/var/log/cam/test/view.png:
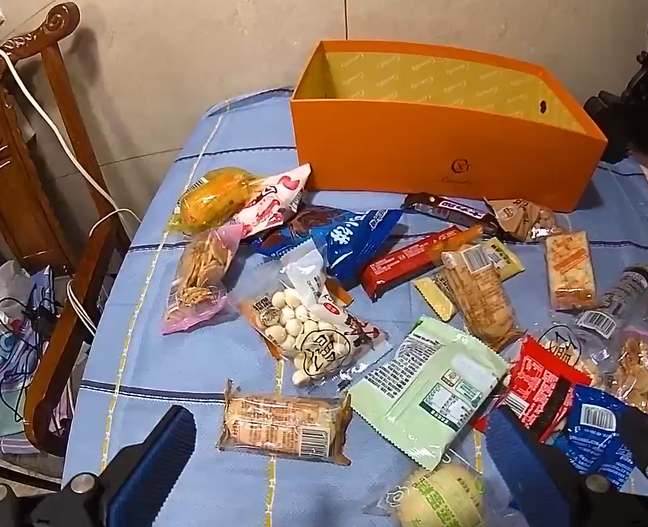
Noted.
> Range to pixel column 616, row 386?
Approximately 0.212 metres
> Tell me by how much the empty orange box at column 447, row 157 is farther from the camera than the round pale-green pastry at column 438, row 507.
Approximately 0.167 metres
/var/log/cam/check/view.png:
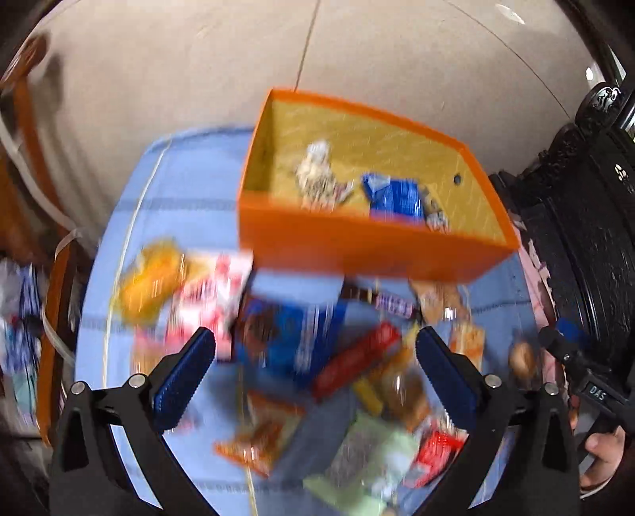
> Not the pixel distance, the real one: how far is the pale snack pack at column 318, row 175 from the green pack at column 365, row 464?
Approximately 0.337 metres
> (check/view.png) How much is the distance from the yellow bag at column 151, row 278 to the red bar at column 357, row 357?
Approximately 0.219 metres
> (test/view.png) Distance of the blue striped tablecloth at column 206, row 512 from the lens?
Approximately 0.204 metres
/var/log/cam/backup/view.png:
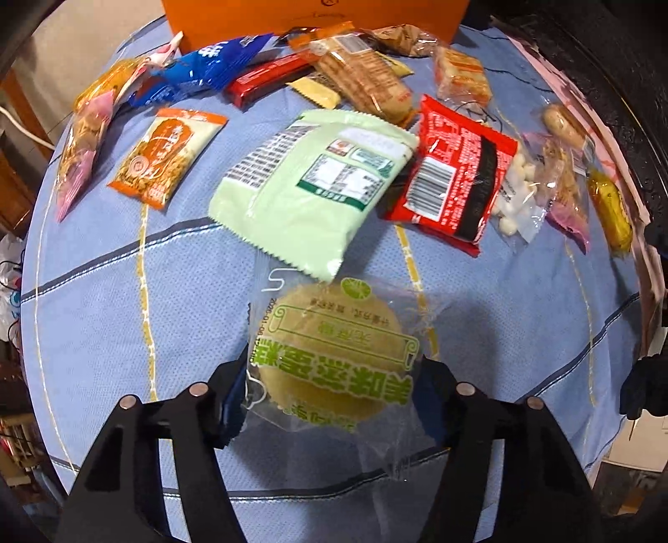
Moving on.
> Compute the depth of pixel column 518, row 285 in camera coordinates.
Approximately 0.136 metres
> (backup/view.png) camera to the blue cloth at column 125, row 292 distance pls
Approximately 0.120 metres
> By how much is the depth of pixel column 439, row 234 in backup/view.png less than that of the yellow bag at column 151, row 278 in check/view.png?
0.058 metres
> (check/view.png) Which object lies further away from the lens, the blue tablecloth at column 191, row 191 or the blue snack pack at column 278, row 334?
The blue tablecloth
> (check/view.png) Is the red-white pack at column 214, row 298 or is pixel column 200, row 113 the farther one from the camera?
Pixel column 200, row 113
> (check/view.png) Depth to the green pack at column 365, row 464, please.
Approximately 0.169 metres
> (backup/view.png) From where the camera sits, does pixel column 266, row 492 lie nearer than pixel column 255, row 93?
Yes
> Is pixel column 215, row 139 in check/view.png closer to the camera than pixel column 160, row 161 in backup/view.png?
No
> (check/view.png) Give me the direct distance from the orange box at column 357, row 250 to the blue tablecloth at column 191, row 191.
Approximately 0.234 metres
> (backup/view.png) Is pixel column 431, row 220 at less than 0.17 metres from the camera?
Yes
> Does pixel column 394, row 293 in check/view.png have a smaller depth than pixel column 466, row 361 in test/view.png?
No
